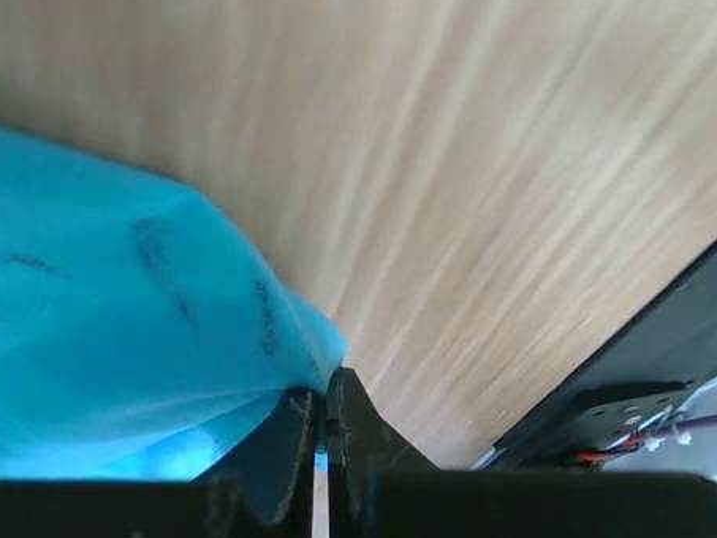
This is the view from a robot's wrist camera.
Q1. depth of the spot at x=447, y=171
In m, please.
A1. Close to 0.135m.

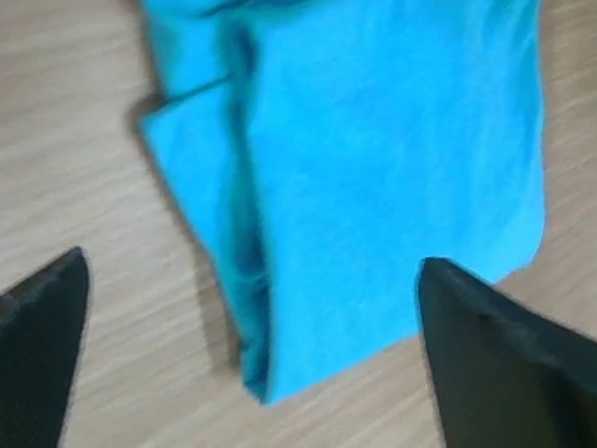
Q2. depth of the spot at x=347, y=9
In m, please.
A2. Close to 0.273m.

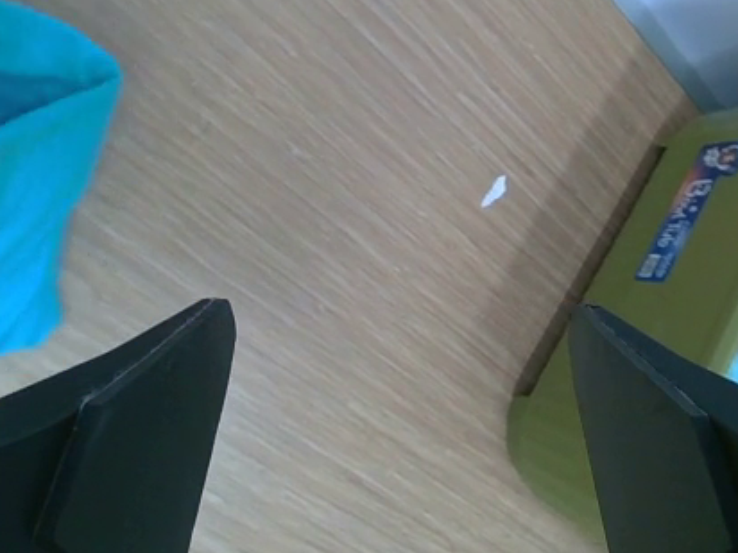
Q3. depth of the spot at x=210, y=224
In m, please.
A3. Close to 0.412m.

